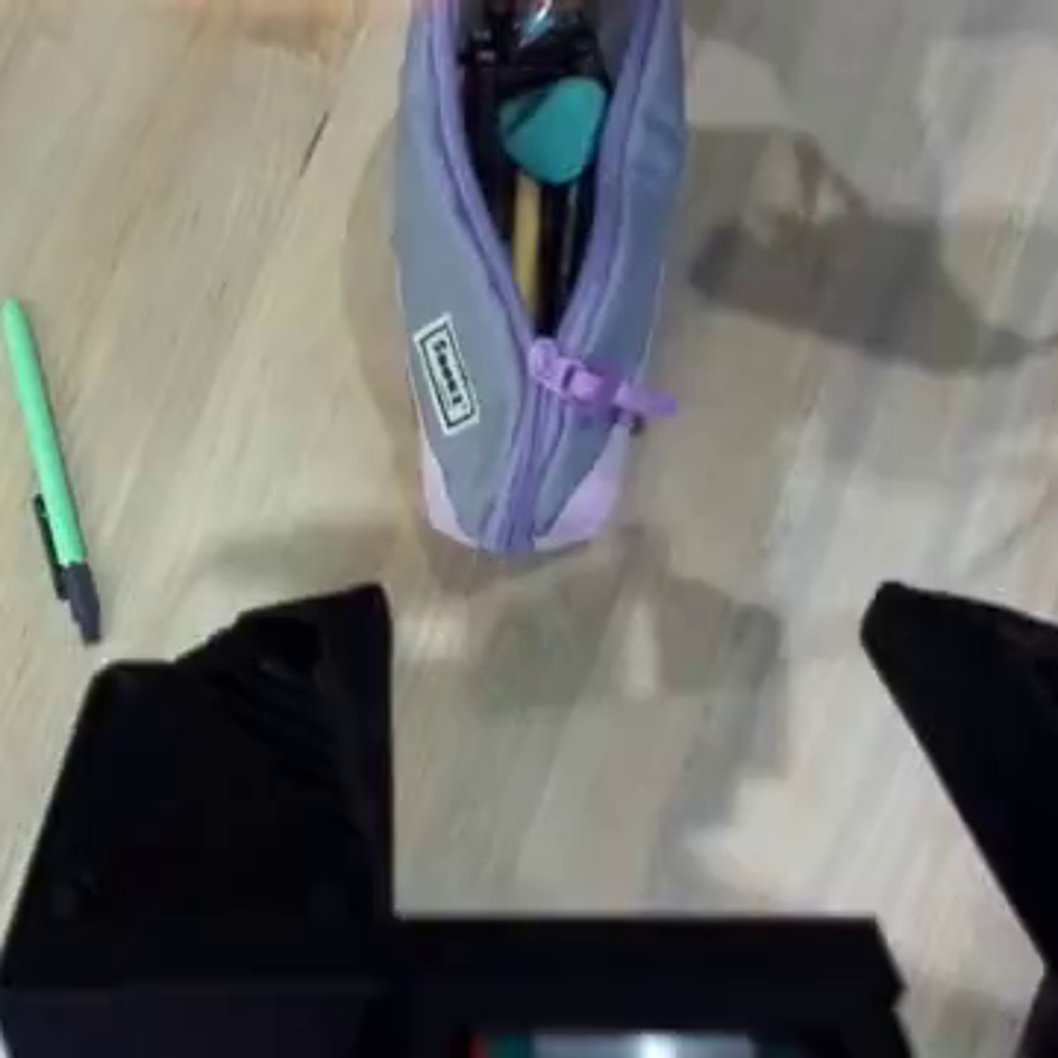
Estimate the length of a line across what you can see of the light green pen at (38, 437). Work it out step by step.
Actual size ~ 14.4 cm
Edge pixels: (6, 300), (86, 641)
Size in the image = sqrt((86 - 6)**2 + (641 - 300)**2) = 350 px
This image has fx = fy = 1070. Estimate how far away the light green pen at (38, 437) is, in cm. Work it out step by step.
Distance from the camera = focal length * actual size / size in the image = 1070 * 14.4 / 350 = 44.0 cm
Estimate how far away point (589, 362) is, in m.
0.334
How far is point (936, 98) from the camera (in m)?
0.433
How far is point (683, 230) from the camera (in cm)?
43.3
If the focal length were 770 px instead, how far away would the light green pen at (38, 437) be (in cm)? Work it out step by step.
Distance from the camera = focal length * actual size / size in the image = 770 * 14.4 / 350 = 31.7 cm
